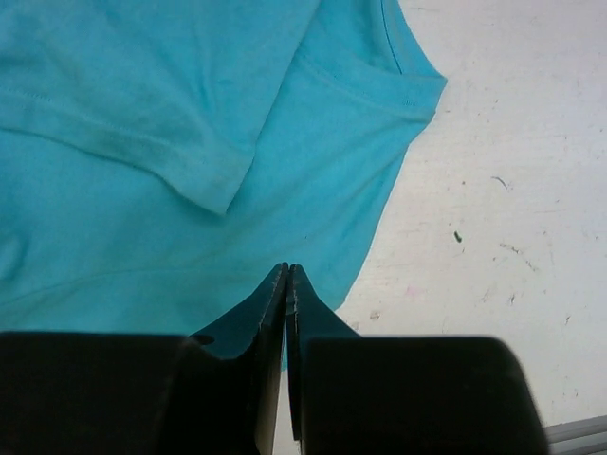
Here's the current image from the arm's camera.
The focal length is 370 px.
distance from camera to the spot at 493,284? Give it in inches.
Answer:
~9.8 in
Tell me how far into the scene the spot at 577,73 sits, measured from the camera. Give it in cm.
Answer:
~23.7 cm
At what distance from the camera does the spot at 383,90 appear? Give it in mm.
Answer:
~209 mm
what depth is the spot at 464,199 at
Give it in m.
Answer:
~0.235 m
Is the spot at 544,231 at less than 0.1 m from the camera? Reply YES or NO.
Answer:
NO
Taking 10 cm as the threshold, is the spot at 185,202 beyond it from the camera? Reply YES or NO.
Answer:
YES
